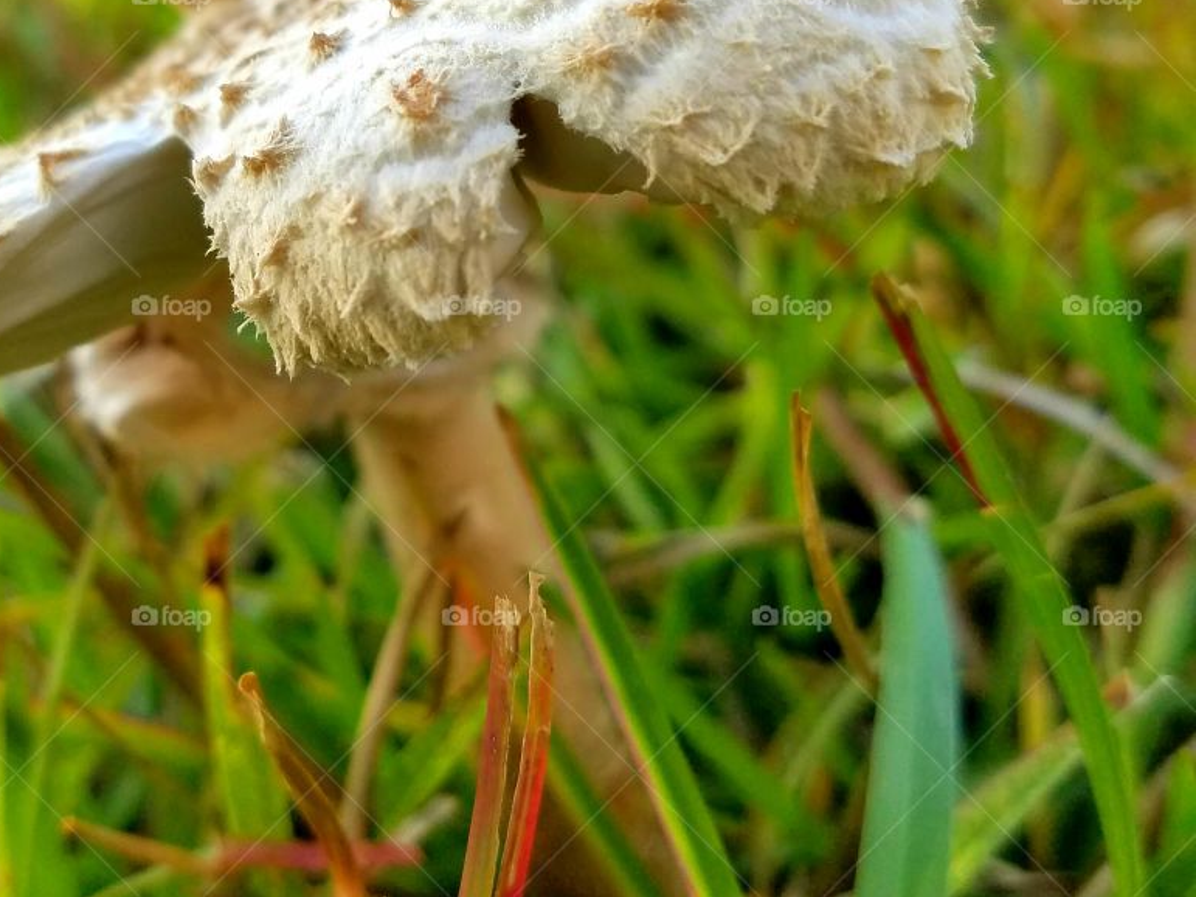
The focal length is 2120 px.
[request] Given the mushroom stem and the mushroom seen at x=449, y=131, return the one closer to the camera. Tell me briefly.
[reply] The mushroom is the nearer one.
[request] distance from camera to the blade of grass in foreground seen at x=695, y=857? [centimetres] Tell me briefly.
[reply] That's 14.4 cm.
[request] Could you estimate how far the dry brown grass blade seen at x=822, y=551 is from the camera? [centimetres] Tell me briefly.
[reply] It's about 16.4 cm away.
